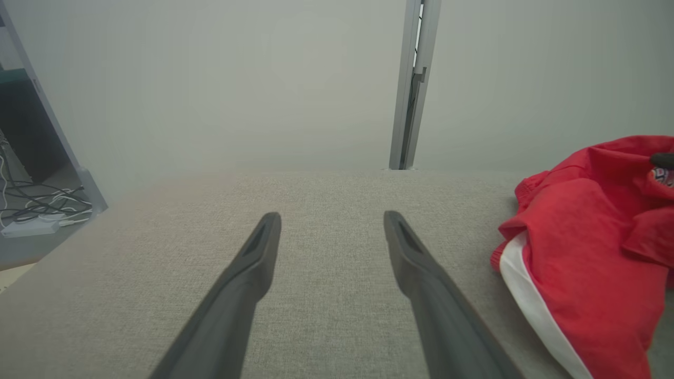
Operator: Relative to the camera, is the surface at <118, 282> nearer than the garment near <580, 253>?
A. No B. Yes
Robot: A.
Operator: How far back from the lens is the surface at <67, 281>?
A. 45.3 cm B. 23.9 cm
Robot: B.
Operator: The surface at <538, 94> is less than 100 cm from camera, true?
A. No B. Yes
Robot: B.
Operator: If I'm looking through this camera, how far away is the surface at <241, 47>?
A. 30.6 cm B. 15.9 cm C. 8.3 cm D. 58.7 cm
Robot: D.
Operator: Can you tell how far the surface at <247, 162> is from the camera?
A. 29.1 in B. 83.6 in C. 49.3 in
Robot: A.
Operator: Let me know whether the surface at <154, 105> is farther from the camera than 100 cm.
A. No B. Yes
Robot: A.
